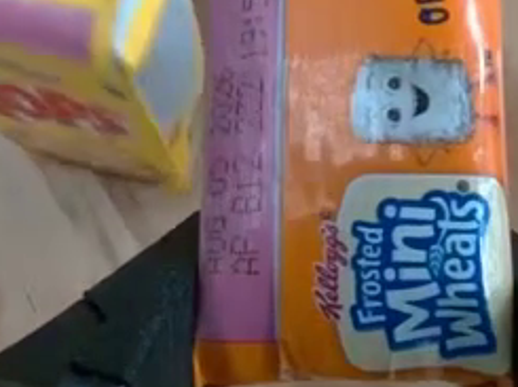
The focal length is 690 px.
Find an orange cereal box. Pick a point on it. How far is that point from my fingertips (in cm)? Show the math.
Where the fingertips would meet: pixel (339, 236), depth ≈ 10.9 cm
Orange cereal box: pixel (356, 273), depth ≈ 8.0 cm
Ahead = object depth − fingertip depth = 8.0 − 10.9 = -2.9 cm
Right of the fingertips ≈ -0.1 cm
Down from the fingertips ≈ -0.1 cm
Total distance = √(ahead² + right² + down²) = √((-2.9)² + (-0.1)² + (-0.1)²) = 2.9 cm
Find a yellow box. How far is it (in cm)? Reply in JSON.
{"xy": [28, 1], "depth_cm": 16.3}
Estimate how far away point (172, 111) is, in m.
0.212
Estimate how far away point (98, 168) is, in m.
0.273
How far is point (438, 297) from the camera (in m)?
0.079
